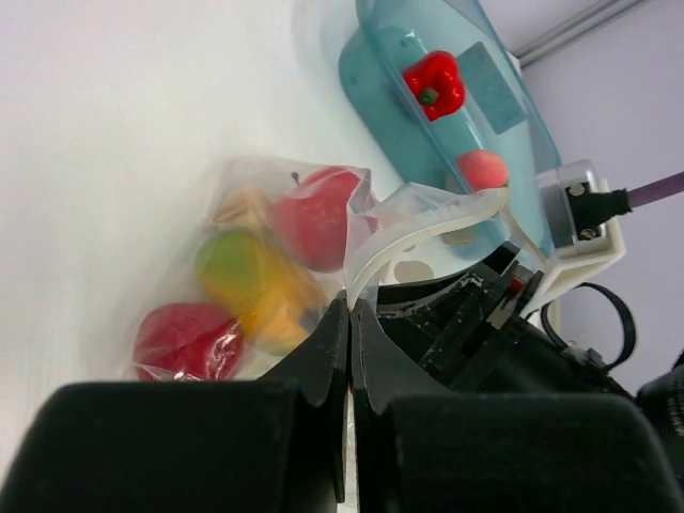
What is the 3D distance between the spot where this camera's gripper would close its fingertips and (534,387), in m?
0.103

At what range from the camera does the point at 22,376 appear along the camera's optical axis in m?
0.237

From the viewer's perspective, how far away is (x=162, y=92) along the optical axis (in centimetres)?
32.5

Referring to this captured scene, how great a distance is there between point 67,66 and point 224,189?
0.436ft

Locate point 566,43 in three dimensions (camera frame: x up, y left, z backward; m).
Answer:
(0.386, -0.396, -0.745)

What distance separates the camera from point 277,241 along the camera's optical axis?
0.309 metres

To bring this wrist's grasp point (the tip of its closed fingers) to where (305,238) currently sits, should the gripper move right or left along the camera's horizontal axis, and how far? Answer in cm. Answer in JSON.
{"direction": "left", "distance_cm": 3.2}

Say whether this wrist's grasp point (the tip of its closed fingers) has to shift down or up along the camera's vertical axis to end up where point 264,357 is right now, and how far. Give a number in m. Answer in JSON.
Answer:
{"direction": "down", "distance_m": 0.050}

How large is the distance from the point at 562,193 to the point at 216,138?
0.274 m

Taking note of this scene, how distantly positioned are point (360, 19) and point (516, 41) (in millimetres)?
529

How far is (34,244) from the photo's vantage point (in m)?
0.253

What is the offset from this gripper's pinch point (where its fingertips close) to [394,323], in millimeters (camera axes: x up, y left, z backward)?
(-13, -22, -51)

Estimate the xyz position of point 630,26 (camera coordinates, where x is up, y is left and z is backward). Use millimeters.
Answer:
(375, -459, -671)

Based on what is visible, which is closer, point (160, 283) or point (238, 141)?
point (160, 283)

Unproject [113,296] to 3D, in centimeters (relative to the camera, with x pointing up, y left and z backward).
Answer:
(-2.6, 15.5, -27.5)

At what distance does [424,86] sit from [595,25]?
45.4 centimetres

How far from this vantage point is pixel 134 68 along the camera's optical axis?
1.030ft

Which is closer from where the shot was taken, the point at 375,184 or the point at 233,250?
the point at 233,250

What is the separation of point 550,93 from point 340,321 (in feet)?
2.663

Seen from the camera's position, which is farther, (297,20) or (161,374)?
(297,20)

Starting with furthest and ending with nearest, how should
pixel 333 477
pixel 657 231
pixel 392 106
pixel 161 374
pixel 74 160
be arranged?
pixel 657 231 > pixel 392 106 > pixel 74 160 > pixel 161 374 > pixel 333 477

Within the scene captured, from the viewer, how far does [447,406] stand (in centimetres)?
3.3

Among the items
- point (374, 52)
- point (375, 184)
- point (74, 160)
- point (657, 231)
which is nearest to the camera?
point (74, 160)

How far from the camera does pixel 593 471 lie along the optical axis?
0.098 feet

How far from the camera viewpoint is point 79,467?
30 millimetres

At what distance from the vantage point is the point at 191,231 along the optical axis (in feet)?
1.042

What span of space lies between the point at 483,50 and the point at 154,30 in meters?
0.405
